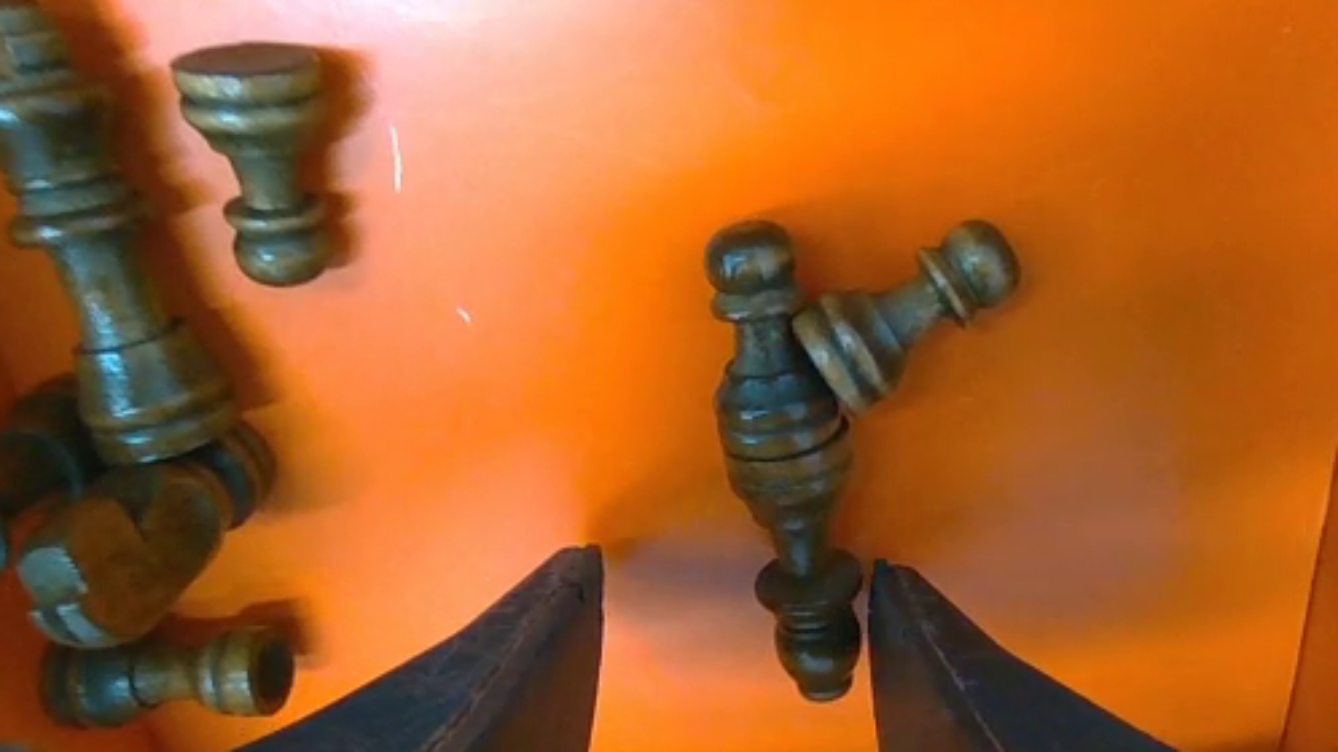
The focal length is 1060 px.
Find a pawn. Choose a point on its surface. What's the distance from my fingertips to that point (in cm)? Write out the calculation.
Where the fingertips would meet: pixel (731, 577), depth: about 14.9 cm
Pawn: pixel (248, 95), depth: about 11.5 cm
Forward = object depth - fingertip depth = 11.5 - 14.9 = -3.4 cm
Right of the fingertips: about -5.3 cm
Down from the fingertips: about -5.7 cm
Straight-line distance = sqrt(forward^2 + right^2 + down^2) = sqrt((-3.4)^2 + (-5.3)^2 + (-5.7)^2) = 8.5 cm
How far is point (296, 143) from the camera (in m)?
0.12
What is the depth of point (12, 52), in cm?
11.4
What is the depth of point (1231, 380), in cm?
14.0
